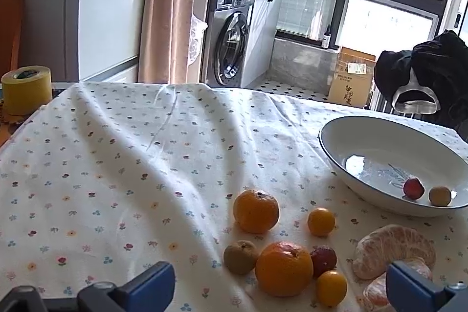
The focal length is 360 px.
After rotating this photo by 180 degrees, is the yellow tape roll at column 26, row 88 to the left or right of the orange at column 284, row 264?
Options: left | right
right
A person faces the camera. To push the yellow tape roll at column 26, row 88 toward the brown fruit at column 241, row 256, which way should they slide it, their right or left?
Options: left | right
left
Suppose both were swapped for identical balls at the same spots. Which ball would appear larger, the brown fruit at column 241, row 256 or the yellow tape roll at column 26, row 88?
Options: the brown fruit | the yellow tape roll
the brown fruit
